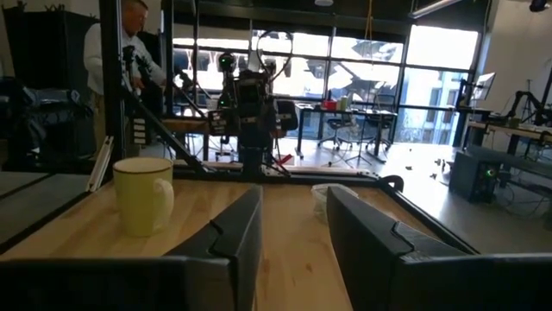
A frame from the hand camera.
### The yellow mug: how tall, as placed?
4.6 inches.

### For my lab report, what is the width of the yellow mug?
3.5 inches.

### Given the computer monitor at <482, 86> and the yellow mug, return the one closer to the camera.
The yellow mug.

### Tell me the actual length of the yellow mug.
5.2 inches.

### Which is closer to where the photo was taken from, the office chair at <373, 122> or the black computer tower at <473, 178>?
The black computer tower.

